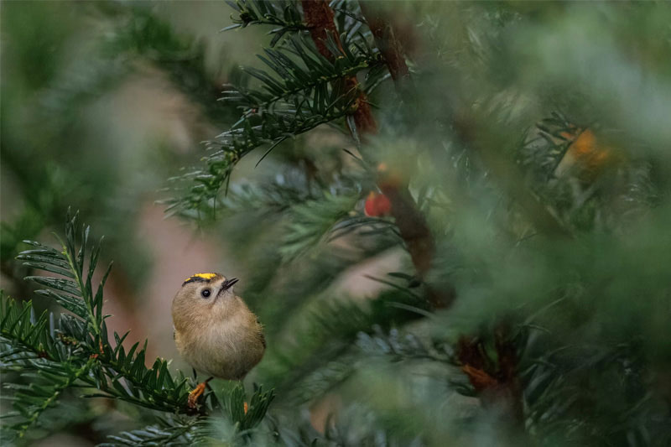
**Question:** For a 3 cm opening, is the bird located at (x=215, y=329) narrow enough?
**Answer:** no

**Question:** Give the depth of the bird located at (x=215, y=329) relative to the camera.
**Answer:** 21.5 in

